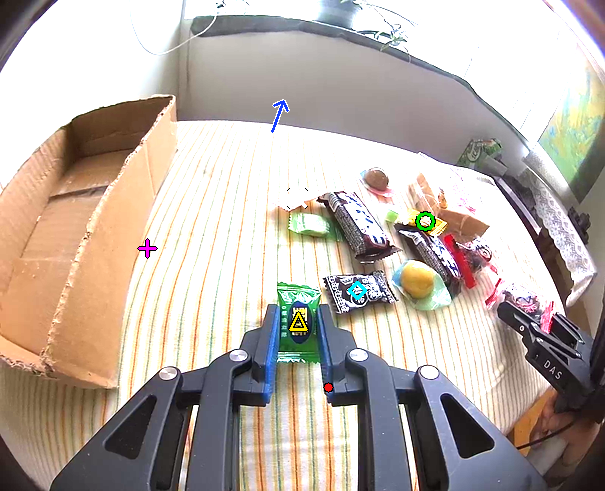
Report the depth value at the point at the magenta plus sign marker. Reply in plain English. 14.2 cm or so.
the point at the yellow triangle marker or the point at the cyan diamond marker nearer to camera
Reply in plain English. Looks like the point at the yellow triangle marker.
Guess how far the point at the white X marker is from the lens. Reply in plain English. Its depth is about 18.7 cm.
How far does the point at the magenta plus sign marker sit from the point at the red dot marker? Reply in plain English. Roughly 14.7 cm.
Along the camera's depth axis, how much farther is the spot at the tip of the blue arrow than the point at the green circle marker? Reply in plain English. The spot at the tip of the blue arrow is 40.4 cm farther back.
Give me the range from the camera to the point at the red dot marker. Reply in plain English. 6.7 cm.
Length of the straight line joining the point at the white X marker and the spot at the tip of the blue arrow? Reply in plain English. ~57.6 cm
